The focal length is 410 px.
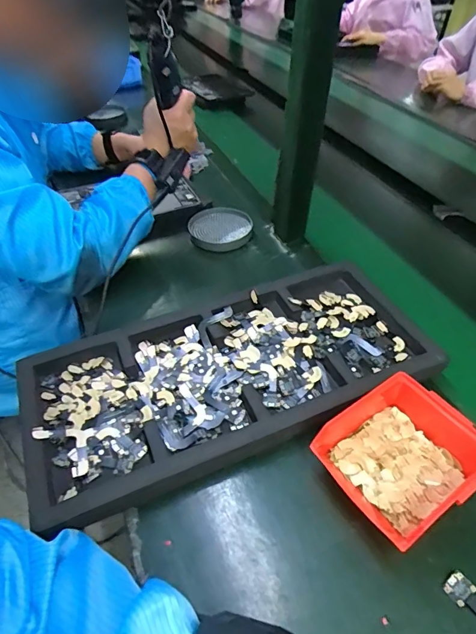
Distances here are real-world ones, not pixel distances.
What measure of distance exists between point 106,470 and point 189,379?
0.137 metres

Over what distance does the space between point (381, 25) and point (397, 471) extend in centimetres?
198.0

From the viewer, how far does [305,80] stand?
0.544 metres

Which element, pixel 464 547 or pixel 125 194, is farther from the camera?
pixel 125 194

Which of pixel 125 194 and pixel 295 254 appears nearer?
pixel 125 194

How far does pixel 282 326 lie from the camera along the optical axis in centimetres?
56.0

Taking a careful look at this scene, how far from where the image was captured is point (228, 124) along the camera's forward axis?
139.8cm

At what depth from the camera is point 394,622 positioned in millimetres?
348

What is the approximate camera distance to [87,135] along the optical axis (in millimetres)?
899

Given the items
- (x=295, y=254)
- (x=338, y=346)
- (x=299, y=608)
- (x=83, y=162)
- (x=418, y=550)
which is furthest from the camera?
(x=83, y=162)

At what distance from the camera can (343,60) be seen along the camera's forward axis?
1819 mm

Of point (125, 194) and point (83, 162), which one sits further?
point (83, 162)

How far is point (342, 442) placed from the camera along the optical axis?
446 mm

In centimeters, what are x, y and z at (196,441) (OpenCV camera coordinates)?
(-4.5, 13.6, 45.0)

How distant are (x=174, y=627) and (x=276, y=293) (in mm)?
408

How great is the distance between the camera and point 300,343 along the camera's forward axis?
0.543 meters

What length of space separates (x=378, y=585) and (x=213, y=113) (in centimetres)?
132.8

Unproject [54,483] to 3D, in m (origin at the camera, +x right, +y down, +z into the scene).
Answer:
(-0.187, 0.170, 0.423)

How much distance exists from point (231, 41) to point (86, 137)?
1.555m

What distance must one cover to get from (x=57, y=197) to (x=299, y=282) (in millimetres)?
371

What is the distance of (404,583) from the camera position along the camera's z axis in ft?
1.213

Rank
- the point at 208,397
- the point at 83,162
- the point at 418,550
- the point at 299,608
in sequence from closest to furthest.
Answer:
the point at 299,608
the point at 418,550
the point at 208,397
the point at 83,162

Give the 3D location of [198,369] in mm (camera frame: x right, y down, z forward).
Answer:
(-50, 66, 517)
